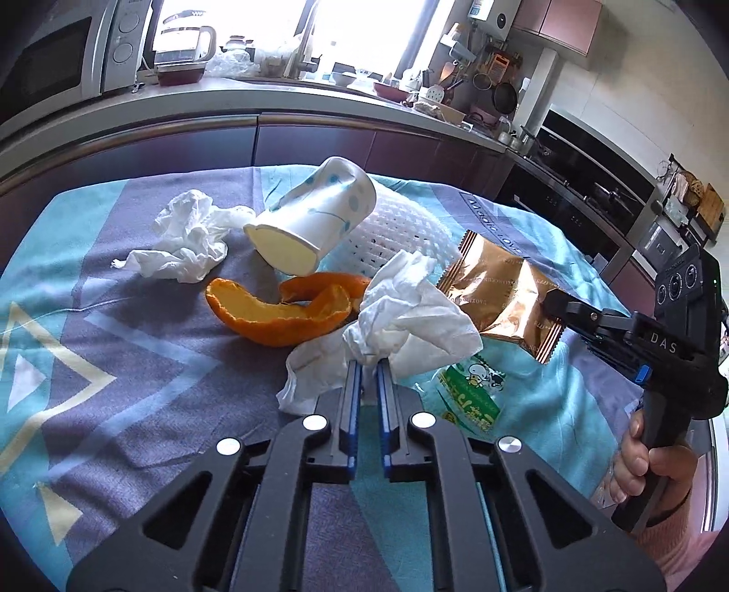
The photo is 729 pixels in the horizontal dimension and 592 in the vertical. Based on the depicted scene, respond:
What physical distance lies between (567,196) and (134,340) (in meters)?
1.687

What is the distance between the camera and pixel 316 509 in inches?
3.85

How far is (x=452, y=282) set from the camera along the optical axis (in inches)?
7.82

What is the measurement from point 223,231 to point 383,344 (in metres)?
0.154

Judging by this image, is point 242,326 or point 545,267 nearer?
point 242,326

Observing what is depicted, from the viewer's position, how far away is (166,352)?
12.5cm

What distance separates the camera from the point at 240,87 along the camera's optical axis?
39.1 cm

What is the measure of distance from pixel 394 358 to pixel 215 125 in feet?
1.681

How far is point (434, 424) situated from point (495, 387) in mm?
100

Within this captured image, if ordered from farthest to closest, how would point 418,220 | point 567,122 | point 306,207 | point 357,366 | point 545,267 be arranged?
point 567,122, point 545,267, point 418,220, point 306,207, point 357,366

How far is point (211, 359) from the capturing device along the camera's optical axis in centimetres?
13.3

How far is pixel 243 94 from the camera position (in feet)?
1.237

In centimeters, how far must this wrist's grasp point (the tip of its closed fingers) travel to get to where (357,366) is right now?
2.0

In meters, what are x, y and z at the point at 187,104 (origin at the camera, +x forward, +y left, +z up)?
(0.317, 0.301, 0.322)

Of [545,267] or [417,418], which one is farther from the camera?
[545,267]

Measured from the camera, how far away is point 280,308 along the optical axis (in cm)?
15.6

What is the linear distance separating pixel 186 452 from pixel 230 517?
74 mm

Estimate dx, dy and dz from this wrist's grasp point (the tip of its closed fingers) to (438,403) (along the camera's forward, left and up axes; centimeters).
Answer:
(1.6, -4.1, -2.6)

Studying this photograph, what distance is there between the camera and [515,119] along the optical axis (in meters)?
1.494

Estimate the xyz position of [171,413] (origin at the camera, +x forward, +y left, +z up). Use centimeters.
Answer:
(10.4, 9.5, -5.8)

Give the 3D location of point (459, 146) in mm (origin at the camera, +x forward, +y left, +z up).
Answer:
(989, -382, 607)

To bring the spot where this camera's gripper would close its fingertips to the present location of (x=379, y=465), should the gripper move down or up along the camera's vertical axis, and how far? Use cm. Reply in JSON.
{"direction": "down", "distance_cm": 5.1}

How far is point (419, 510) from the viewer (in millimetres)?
109

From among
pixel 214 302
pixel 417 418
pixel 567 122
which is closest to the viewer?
pixel 417 418

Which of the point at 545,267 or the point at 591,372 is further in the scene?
the point at 545,267

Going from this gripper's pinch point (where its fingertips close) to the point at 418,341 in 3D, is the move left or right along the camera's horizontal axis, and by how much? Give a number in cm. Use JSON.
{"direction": "right", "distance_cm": 2.4}

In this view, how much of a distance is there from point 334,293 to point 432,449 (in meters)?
0.108
